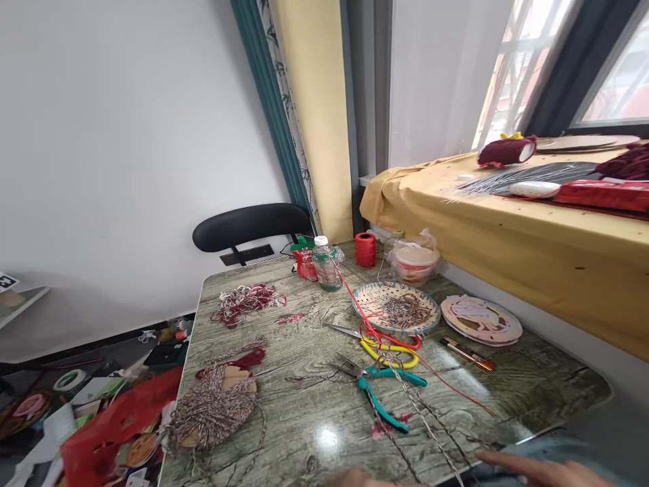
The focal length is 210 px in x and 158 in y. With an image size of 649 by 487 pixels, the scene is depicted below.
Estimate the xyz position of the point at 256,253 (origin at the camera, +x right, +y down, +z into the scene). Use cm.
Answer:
(-35.7, 6.9, 109.1)

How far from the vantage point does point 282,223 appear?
2.945 ft

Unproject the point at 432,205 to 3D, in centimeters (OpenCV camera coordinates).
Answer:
(22.1, -10.4, 45.9)

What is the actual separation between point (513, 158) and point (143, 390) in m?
1.552

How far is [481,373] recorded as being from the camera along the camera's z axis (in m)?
0.392

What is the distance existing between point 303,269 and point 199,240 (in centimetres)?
47.6

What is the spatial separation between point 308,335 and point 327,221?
47.8 cm

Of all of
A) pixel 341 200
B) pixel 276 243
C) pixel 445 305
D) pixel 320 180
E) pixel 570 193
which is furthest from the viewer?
pixel 276 243

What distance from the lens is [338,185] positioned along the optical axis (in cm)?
66.5

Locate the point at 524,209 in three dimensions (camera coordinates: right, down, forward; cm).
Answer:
(30.0, -6.8, 34.7)

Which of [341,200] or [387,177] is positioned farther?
[341,200]

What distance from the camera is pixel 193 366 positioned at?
17.42 inches

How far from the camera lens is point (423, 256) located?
0.488 m

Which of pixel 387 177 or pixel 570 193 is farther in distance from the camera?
pixel 387 177

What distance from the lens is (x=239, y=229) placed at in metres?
0.825

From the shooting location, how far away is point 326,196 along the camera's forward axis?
2.249ft

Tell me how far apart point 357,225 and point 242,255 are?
0.612 m

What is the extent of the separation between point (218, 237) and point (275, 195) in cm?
36.2

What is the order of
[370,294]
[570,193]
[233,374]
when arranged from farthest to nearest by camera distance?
[370,294] > [233,374] > [570,193]

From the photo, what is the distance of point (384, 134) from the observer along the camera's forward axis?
55.2cm

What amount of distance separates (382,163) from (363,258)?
0.369 m

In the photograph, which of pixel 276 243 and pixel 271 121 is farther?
pixel 276 243

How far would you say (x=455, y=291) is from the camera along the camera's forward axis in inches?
22.88
